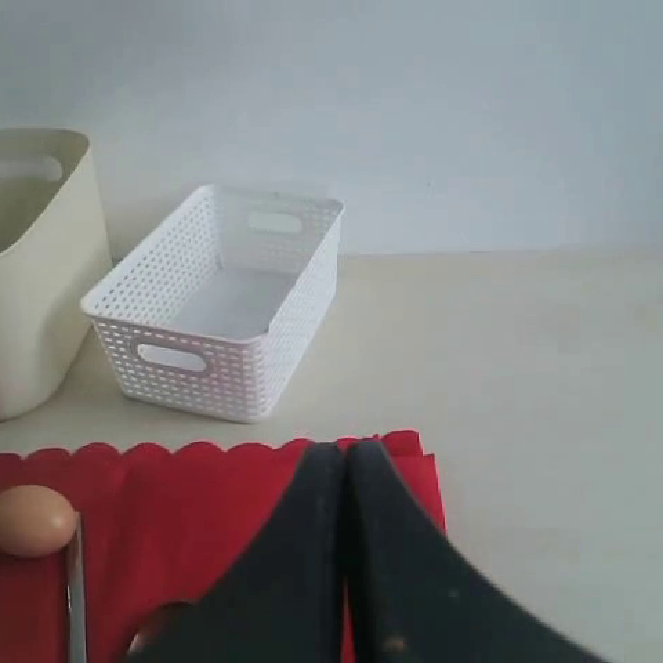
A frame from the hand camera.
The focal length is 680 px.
To get my fingers lined up with the egg at pixel (28,518), which way and how far do I move sideways? 18.2 centimeters to the left.
the 3d offset from hand to the red cloth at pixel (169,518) in hand frame 10.6 centimeters to the left; 21.3 centimeters down; 27.0 centimeters forward.
would 10 centimeters of forward travel leave the gripper short of the egg at pixel (28,518) Yes.
Up or down in the image to point at the egg at pixel (28,518)? Down.
